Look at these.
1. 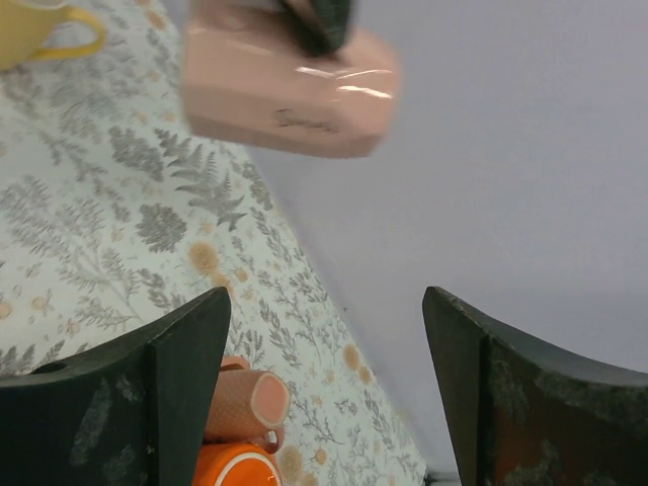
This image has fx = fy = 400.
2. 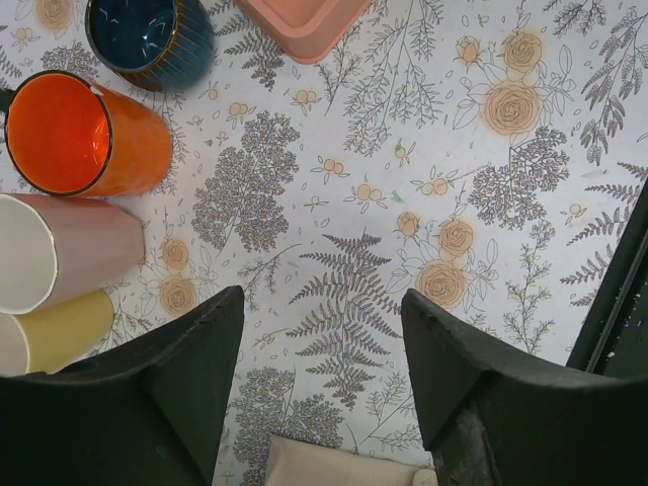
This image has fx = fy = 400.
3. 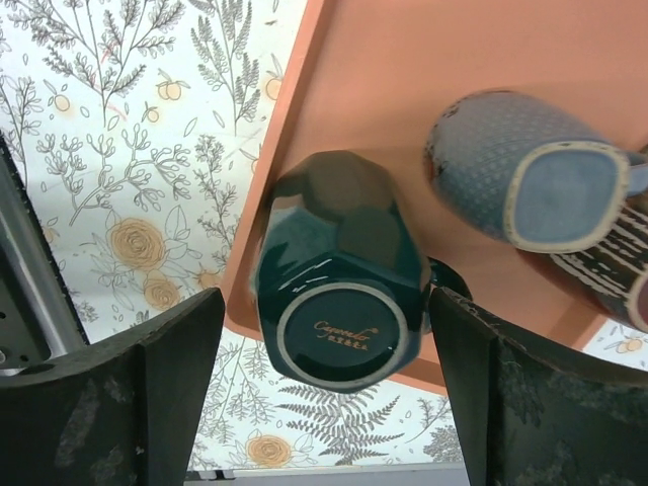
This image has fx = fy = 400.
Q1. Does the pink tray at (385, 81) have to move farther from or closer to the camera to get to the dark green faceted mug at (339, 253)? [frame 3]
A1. closer

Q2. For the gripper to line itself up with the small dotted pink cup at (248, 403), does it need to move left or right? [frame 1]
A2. left

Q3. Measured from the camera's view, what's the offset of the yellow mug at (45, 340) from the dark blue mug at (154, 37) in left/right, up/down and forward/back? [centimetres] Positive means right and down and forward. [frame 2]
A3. -6.4, 25.2, -4.1

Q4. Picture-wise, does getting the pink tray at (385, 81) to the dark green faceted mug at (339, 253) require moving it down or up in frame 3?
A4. down

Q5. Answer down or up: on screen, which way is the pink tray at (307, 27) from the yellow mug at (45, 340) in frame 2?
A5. up

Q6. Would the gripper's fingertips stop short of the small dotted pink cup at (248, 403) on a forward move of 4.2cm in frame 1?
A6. no

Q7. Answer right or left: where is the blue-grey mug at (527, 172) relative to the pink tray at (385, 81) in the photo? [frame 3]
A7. right

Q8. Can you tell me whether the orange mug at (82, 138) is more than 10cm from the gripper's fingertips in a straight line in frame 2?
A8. yes

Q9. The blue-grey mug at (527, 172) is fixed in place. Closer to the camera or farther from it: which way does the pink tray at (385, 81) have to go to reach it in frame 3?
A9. closer

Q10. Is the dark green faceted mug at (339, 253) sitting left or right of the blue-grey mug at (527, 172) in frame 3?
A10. left

